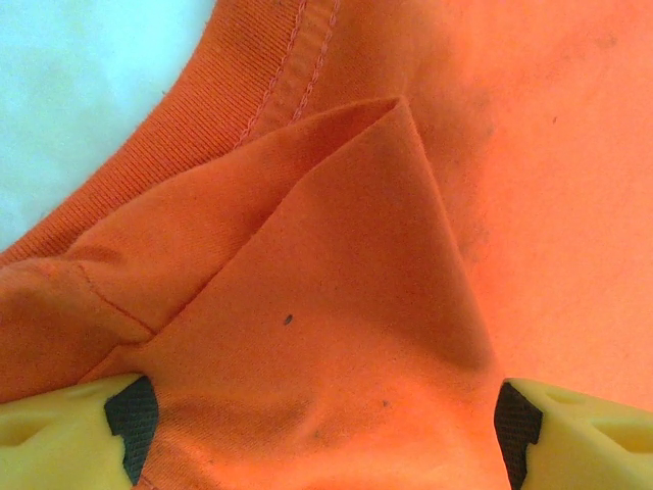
**Estimate depth: the point at (x=397, y=91).**
10.6 centimeters

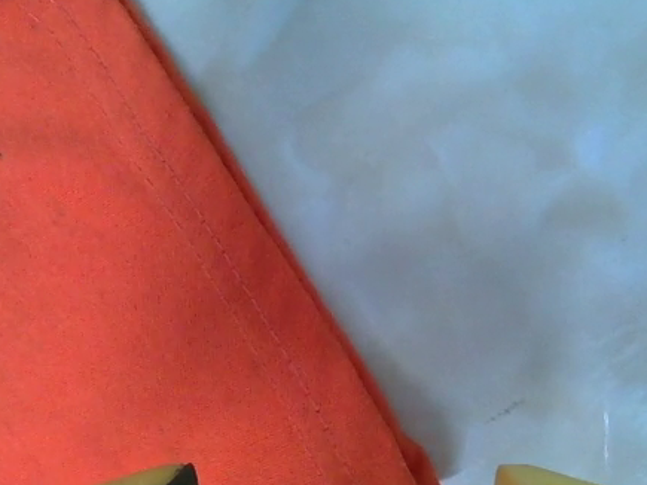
**Estimate depth: the point at (x=46, y=34).**
13.5 centimeters

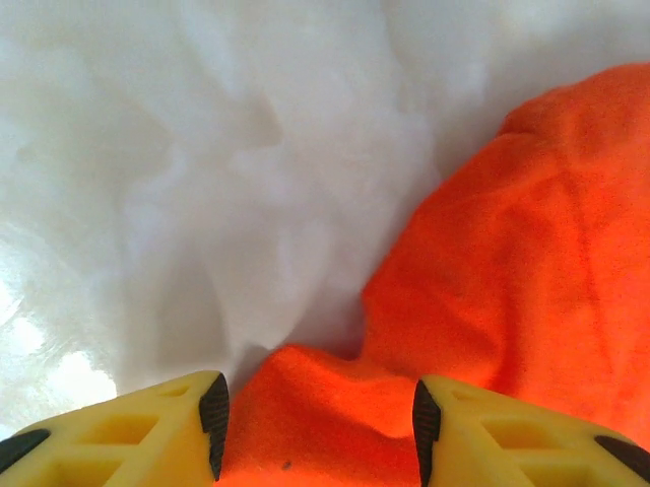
**Estimate depth: the point at (x=91, y=417).**
6.9 centimeters

